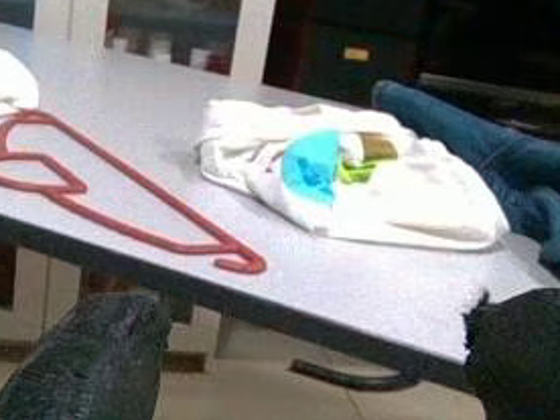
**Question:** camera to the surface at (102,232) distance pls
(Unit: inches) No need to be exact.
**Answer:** Approximately 19 inches.

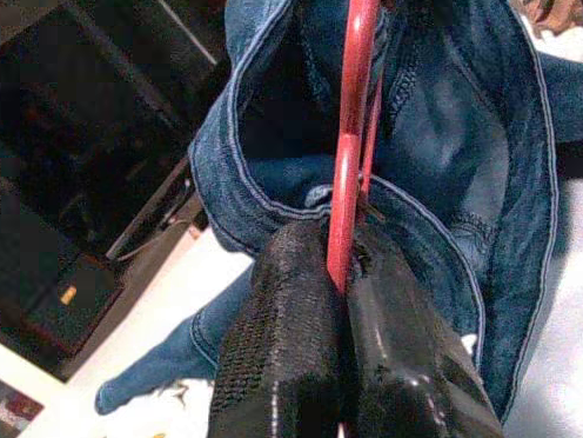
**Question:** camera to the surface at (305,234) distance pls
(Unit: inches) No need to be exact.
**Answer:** Approximately 3 inches.

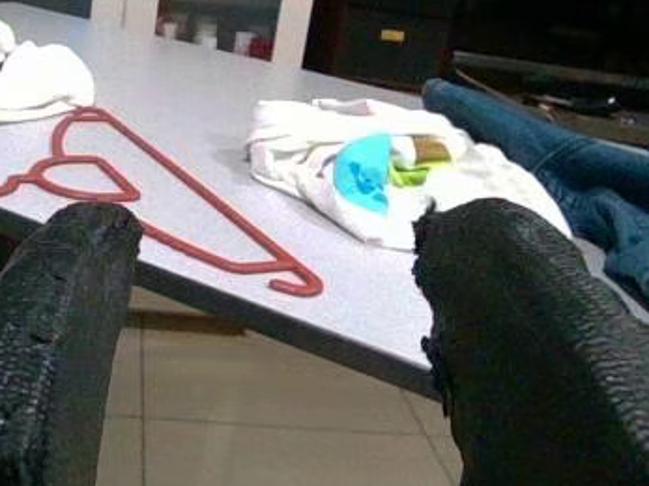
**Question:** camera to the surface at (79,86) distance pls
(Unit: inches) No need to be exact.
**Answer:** Approximately 27 inches.

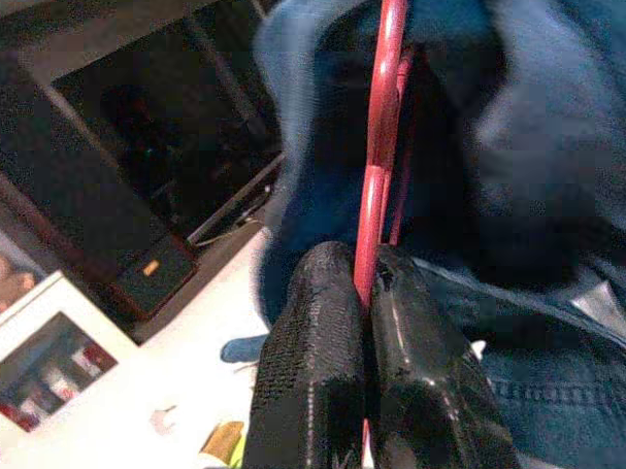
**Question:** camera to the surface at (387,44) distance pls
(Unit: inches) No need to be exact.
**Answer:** Approximately 3 inches.

